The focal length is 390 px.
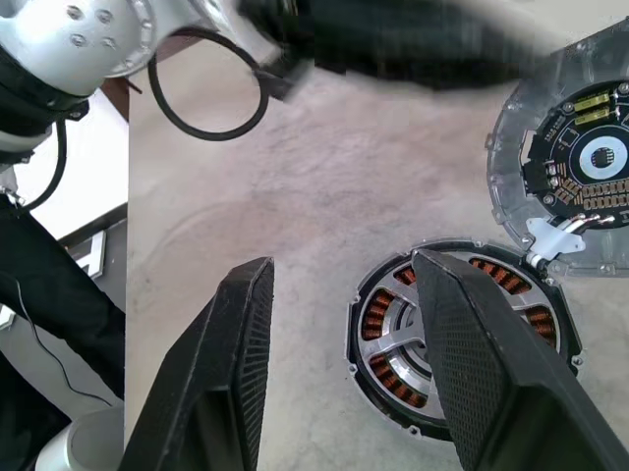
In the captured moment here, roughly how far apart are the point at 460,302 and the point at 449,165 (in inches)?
8.23

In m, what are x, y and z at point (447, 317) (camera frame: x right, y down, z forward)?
(0.027, 0.016, 0.077)

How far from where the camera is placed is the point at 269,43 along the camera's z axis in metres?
0.144

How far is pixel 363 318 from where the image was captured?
7.24 inches

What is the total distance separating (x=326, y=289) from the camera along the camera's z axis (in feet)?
0.768

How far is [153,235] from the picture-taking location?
1.111 feet

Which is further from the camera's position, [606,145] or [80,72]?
[80,72]

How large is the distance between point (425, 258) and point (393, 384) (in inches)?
3.50

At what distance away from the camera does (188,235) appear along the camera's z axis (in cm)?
32.0

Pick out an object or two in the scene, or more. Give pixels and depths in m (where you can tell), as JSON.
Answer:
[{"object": "short white wire", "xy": [578, 224]}, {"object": "lid", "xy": [580, 166], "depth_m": 0.151}, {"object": "housing", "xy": [378, 320], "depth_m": 0.185}, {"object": "rotor", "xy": [394, 347], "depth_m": 0.171}]

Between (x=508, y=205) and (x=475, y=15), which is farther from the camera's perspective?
(x=508, y=205)

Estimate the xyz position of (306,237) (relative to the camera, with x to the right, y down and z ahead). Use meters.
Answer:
(-0.003, 0.001, 0.269)

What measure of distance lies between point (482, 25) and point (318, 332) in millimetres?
165

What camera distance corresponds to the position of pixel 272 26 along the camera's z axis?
0.454 ft

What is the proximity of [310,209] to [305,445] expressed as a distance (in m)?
0.158

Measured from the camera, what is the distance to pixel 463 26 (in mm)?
98

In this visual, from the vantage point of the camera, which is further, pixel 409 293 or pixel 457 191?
pixel 457 191

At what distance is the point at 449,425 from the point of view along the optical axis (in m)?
0.077
